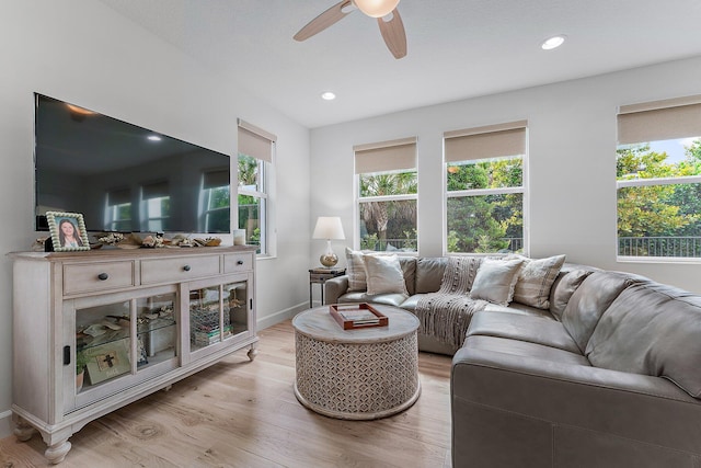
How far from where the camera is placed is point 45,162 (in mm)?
1532

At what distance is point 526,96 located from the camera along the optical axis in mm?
3201

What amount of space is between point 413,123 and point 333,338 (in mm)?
2924

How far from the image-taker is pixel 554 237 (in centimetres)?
309

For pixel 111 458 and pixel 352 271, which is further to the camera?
pixel 352 271

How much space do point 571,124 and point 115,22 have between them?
396 cm

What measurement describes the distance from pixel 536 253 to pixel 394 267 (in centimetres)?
148

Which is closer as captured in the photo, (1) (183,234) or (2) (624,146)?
(1) (183,234)

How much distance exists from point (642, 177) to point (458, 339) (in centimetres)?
240

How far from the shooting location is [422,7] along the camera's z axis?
6.61 ft

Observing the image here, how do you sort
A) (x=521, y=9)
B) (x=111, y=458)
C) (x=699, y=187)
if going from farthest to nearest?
(x=699, y=187), (x=521, y=9), (x=111, y=458)

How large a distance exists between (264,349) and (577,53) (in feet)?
12.4

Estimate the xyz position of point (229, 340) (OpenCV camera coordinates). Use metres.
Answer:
(-0.95, 0.83, 2.36)

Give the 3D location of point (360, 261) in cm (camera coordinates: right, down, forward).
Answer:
(12, 30, 336)

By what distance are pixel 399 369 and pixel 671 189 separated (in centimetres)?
312

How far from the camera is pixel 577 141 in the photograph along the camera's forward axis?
119 inches

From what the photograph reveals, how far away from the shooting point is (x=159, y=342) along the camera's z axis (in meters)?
1.94

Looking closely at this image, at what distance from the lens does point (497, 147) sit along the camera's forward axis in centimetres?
331

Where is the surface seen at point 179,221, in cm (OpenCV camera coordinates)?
(-126, -9, 223)

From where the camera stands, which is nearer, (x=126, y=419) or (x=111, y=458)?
(x=111, y=458)

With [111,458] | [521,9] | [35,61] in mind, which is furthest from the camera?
[521,9]

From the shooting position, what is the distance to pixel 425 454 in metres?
1.44

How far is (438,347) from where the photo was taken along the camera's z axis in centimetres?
265
